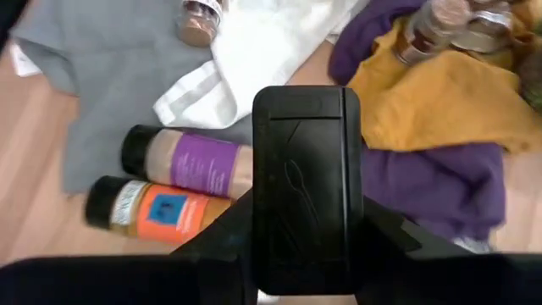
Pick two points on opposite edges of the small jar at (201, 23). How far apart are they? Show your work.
Actual size ≈ 3.8 cm
Opposite edges: (177, 23), (218, 23)
Size in pixels = 218 − 177 = 41 px
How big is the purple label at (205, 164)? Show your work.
Actual size ≈ 4.9 cm
Opposite edges: (172, 157), (232, 171)
Size in pixels = √((232 − 172)² + (171 − 157)²) = 62 px
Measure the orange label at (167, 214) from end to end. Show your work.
Actual size ≈ 4.9 cm
Opposite edges: (140, 208), (201, 223)
Size in pixels = √((201 − 140)² + (223 − 208)²) = 63 px
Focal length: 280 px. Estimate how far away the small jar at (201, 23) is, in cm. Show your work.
Distance from the camera = focal length × actual size ÷ size in pixels = 280 × 3.8 ÷ 41 = 26.0 cm
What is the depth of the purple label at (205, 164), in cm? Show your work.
Distance from the camera = focal length × actual size ÷ size in pixels = 280 × 4.9 ÷ 62 = 22.1 cm
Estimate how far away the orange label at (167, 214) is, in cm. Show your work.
Distance from the camera = focal length × actual size ÷ size in pixels = 280 × 4.9 ÷ 63 = 21.8 cm
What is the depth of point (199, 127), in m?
0.230
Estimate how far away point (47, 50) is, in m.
0.259
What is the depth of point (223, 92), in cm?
24.2
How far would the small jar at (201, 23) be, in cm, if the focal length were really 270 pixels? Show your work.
Distance from the camera = focal length × actual size ÷ size in pixels = 270 × 3.8 ÷ 41 = 25.0 cm
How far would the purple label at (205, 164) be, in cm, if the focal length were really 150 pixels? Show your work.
Distance from the camera = focal length × actual size ÷ size in pixels = 150 × 4.9 ÷ 62 = 11.9 cm
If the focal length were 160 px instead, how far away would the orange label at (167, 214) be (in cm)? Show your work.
Distance from the camera = focal length × actual size ÷ size in pixels = 160 × 4.9 ÷ 63 = 12.4 cm
